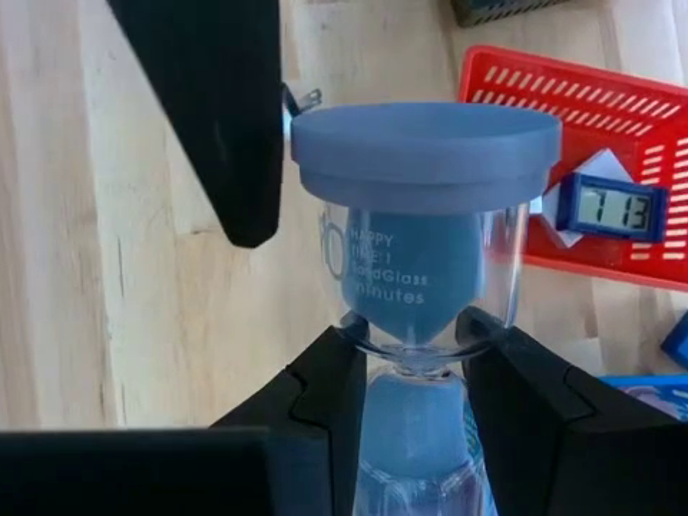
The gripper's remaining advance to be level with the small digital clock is 17.8 centimeters.
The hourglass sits 4.0 centimeters from the gripper's fingertips.
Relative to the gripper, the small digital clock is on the right.
